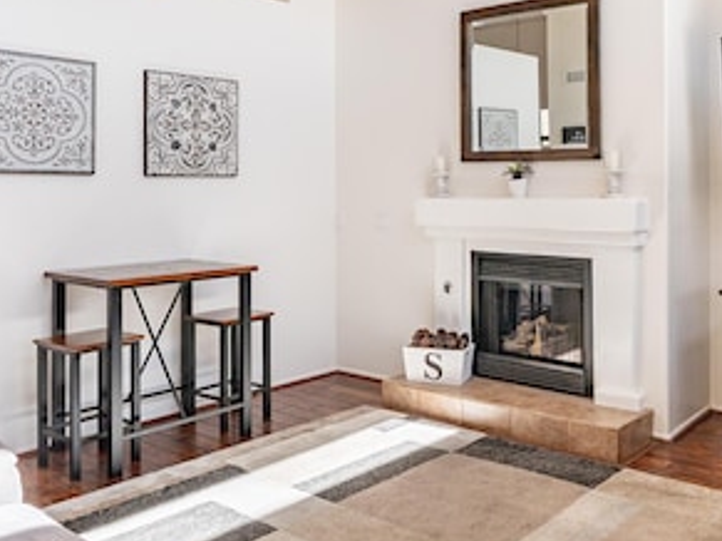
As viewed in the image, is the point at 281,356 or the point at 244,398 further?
the point at 281,356

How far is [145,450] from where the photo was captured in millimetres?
4281

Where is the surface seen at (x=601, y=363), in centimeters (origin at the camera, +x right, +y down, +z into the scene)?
(130, 50, 416)

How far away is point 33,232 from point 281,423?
5.34 ft

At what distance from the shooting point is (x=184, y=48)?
4.74 meters

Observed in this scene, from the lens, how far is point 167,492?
12.0 feet

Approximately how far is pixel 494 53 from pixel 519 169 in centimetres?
74

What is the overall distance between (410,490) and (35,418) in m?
2.06

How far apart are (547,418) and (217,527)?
164cm

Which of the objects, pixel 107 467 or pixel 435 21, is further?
pixel 435 21

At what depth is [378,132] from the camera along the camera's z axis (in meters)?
5.29

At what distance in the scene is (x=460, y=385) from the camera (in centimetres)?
457

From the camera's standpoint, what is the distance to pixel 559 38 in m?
4.21

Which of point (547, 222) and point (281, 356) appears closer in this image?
point (547, 222)

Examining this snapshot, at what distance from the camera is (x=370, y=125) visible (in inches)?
210

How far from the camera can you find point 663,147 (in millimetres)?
3839

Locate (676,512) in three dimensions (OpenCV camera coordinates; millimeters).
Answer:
(1258, 959, 3091)

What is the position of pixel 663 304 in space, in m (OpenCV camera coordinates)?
(1.56, 0.18, 3.90)

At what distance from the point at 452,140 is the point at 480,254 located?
75 centimetres

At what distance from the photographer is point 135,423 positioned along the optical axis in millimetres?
4107

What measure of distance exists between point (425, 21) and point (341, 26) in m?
0.78
